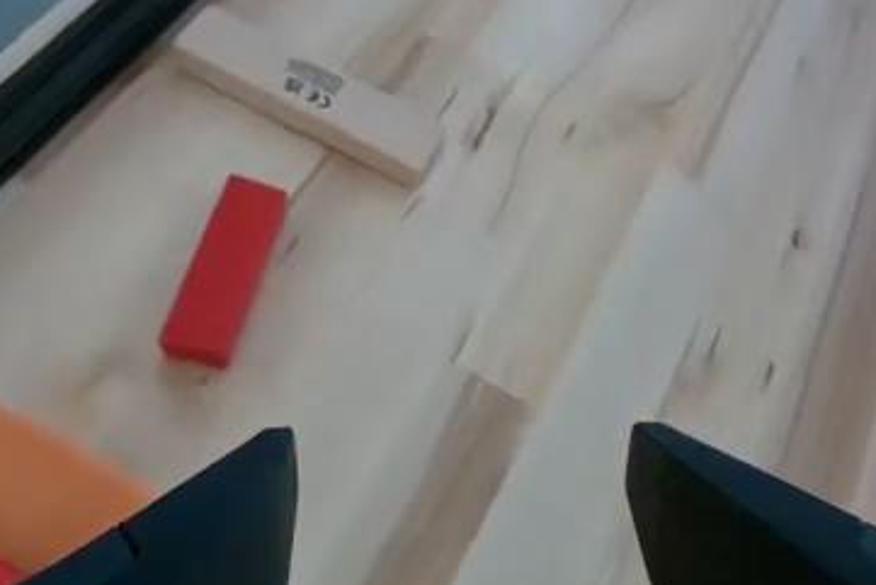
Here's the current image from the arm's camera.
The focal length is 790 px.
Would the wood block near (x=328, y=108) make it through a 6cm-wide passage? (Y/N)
Y
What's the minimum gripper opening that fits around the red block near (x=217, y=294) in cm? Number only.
2.6
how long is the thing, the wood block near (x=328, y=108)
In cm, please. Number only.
12.2
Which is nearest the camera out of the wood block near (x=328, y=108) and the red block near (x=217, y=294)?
red block
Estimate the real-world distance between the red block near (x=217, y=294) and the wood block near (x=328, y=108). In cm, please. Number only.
10.3
